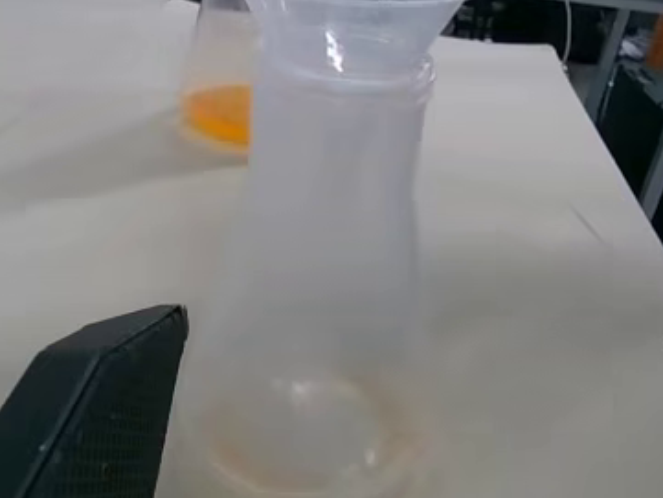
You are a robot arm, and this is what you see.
Pick the nearer of the point at x=423, y=465 and the point at x=118, y=331.
the point at x=118, y=331

Please report the distance between the lens and the point at x=228, y=440. Answer in cm. No need to be exact.
about 22 cm

Depth of the point at x=223, y=445 minus depth of the point at x=54, y=408, in cm? No need to be exact.
about 15 cm

What's the distance between the point at x=111, y=412 and the point at x=223, y=445, in cm? No need to be exact.
about 15 cm

How much distance separates the camera from the point at x=30, y=386, in cm? No need to be exact.
about 7 cm

Any idea how far the point at x=228, y=440 is from the point at x=118, y=331, in cm? No need to be exact.
about 15 cm

